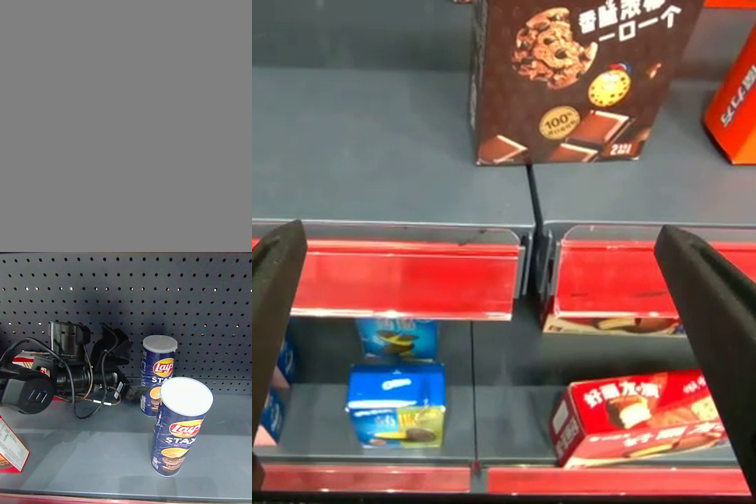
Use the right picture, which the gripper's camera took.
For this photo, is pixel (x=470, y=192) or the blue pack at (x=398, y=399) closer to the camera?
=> pixel (x=470, y=192)
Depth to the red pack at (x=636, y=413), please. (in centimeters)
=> The red pack at (x=636, y=413) sits about 49 centimeters away.
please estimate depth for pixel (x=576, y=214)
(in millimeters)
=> 231 millimeters, roughly.
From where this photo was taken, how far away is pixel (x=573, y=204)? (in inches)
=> I'd say 9 inches.
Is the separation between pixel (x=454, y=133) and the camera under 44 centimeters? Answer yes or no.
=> Yes.
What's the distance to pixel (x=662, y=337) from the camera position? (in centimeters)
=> The camera is 68 centimeters from pixel (x=662, y=337).
